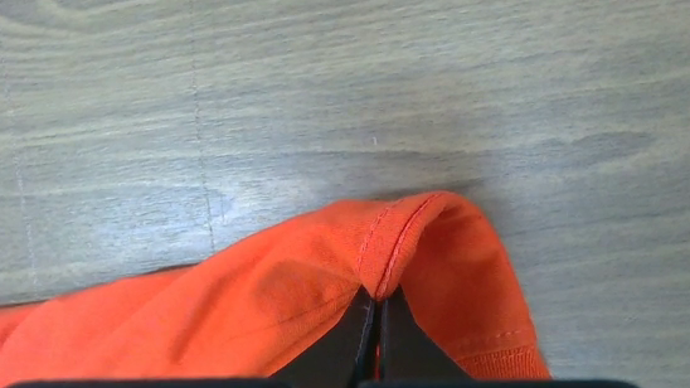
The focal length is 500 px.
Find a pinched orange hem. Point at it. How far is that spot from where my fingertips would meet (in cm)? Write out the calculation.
Where the fingertips would meet: pixel (381, 295), depth ≈ 14.9 cm
Pinched orange hem: pixel (412, 233), depth ≈ 13.8 cm
Forward = object depth − fingertip depth = 13.8 − 14.9 = -1.1 cm
Right of the fingertips ≈ 0.9 cm
Down from the fingertips ≈ -1.8 cm
Straight-line distance = √(forward² + right² + down²) = √((-1.1)² + 0.9² + (-1.8)²) = 2.3 cm
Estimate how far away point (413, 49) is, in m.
0.155
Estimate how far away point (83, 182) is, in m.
0.171
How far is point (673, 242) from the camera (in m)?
0.153
